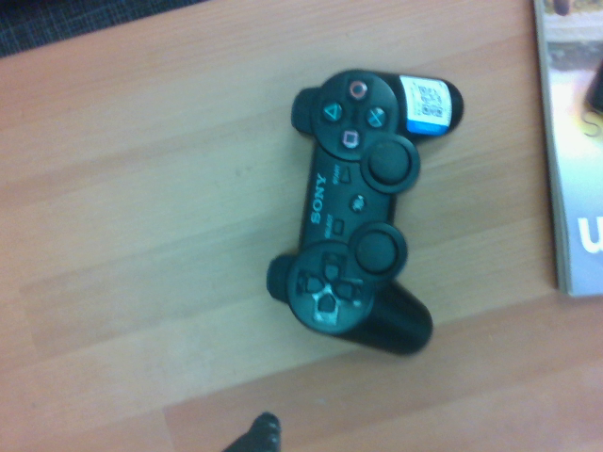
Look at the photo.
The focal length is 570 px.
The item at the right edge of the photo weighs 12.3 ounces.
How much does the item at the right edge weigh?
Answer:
It weighs 12.3 ounces.
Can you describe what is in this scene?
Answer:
A black Sony game controller with a white and blue sticker on one grip lies on a light wooden surface. Part of what looks like a book or magazine is at the right edge, and dark fabric shows in the top left corner. A dark tip, probably part of the gripper, pokes in at the bottom.
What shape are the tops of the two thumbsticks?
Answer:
Round
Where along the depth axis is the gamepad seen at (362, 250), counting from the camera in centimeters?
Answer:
28.6 cm
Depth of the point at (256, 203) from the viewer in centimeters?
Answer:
33.1 cm
